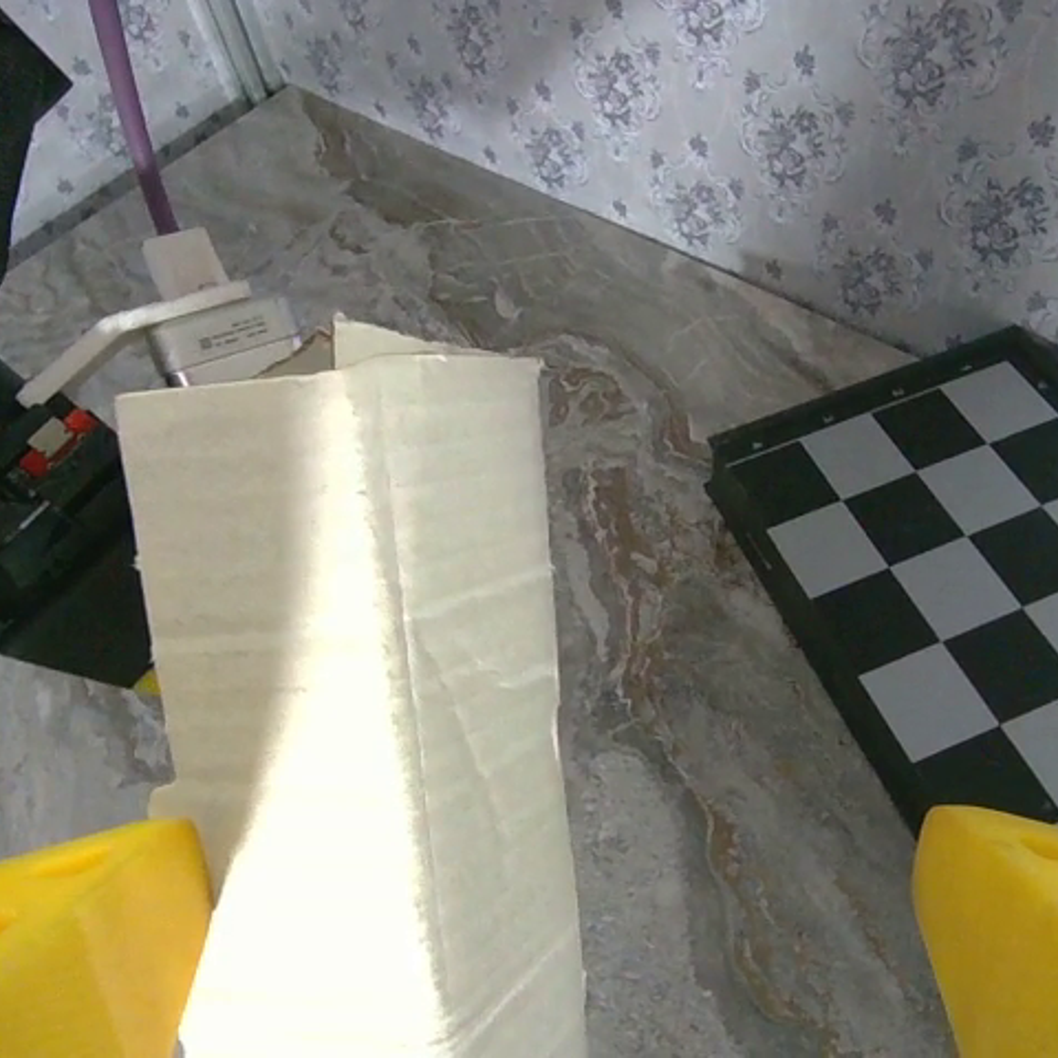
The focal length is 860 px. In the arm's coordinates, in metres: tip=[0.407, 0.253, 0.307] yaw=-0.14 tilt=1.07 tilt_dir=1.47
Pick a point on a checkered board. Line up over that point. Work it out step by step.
Checkered board: pixel (1021, 618)
Spot straight below the gripper: (574, 899)
Error right in the picture ≈ 0.179 m
Error up in the picture ≈ 0.153 m
Picture right, in the arm's axes = (cos(yaw), sin(yaw)) = (cos(-0.14), sin(-0.14)) = (0.990, -0.140)
Picture up, in the arm's axes = (-sin(yaw), cos(yaw)) = (0.140, 0.990)
Move = error right × picture right + error up × picture up = 0.179 × (0.990, -0.140) + 0.153 × (0.140, 0.990) = (0.199, 0.126) m
Goal = tip + move = (0.407, 0.253) + (0.199, 0.126) = (0.606, 0.379) m
Length of the move = √(0.199² + 0.126²) = 0.236 m
Lined up already (within 0.02 m)? 0.236 ≥ 0.02, so no
